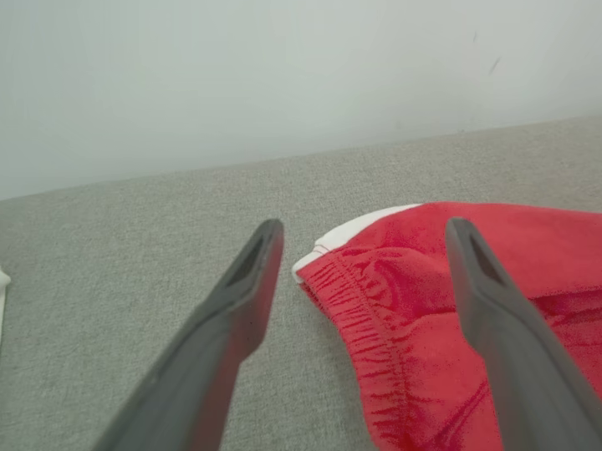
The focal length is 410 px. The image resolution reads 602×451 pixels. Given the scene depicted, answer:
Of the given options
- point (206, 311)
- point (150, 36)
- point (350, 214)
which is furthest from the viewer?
point (150, 36)

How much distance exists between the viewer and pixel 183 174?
34.9 cm

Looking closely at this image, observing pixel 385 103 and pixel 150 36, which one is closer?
pixel 150 36

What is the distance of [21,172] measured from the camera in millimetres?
487

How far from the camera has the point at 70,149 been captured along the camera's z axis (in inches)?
18.76

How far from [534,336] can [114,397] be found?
190mm

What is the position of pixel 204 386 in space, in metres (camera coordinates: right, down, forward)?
(-0.015, 0.026, 0.068)

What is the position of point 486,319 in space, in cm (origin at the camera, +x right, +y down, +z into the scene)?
(3.6, 1.9, 7.5)

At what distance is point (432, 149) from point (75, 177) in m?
0.400

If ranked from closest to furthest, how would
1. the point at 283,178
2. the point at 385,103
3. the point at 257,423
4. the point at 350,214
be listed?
the point at 257,423 → the point at 350,214 → the point at 283,178 → the point at 385,103

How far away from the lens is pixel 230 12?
0.401 m

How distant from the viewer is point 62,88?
1.426ft

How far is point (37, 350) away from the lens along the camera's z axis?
22.4 cm

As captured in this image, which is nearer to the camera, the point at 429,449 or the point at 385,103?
the point at 429,449

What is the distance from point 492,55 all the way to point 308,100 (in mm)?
221

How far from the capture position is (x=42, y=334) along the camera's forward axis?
0.756 ft

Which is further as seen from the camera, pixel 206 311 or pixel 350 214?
pixel 350 214

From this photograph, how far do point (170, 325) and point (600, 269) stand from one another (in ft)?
0.704

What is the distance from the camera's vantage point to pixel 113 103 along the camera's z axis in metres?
0.449

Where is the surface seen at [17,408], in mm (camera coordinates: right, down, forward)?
(-128, 84, 199)

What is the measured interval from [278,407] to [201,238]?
13.1 centimetres

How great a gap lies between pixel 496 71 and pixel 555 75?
0.280 ft

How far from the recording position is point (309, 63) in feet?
1.432
